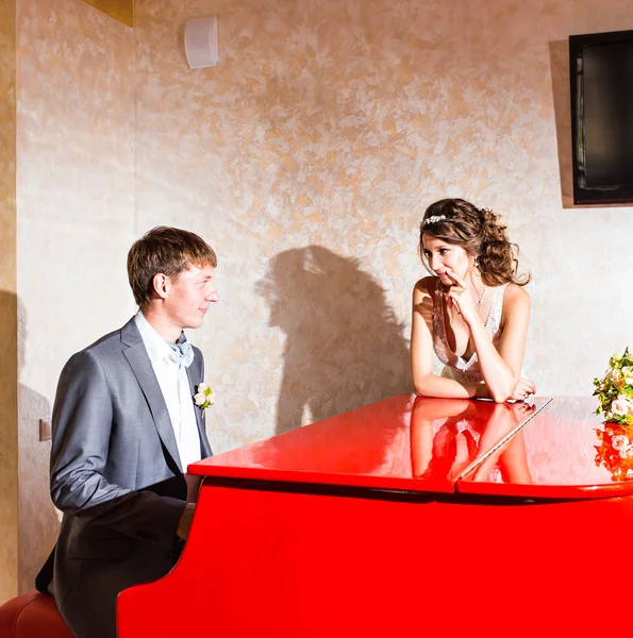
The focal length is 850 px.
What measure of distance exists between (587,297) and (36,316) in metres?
2.24

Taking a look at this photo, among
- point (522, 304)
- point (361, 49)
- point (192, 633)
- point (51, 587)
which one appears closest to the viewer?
point (192, 633)

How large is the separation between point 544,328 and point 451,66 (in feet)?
3.90

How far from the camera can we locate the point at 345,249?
3.80 metres

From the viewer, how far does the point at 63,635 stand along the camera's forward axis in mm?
2076

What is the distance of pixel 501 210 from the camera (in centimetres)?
358

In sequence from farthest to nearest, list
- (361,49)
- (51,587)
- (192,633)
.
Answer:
1. (361,49)
2. (51,587)
3. (192,633)

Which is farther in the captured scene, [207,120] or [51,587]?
[207,120]

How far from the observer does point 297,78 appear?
3.87m

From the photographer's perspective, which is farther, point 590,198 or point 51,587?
point 590,198

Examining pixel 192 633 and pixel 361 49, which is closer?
pixel 192 633

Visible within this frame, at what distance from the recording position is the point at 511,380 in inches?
115

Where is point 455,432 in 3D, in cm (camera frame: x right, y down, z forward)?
(34, 28, 209)

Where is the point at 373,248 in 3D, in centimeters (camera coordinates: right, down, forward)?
(25, -31, 376)

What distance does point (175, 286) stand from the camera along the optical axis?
2262 millimetres

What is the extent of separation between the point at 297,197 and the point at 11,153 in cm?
125

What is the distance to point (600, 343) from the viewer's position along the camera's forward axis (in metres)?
3.48

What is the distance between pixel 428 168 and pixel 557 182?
55cm

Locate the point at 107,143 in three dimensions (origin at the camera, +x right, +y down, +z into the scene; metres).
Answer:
(-0.96, -0.81, 3.91)

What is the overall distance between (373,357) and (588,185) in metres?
1.16

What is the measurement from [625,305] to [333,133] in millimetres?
1462

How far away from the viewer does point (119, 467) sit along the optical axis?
2082 millimetres

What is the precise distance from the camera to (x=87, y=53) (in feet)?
12.3
